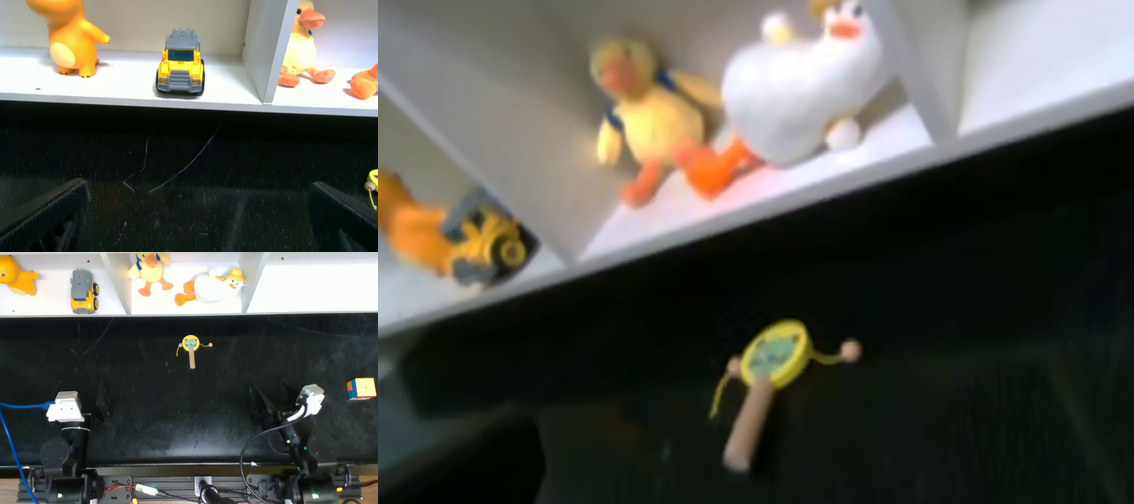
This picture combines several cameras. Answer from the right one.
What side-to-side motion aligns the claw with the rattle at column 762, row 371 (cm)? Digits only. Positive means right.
-4
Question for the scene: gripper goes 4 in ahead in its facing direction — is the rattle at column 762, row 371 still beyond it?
Yes
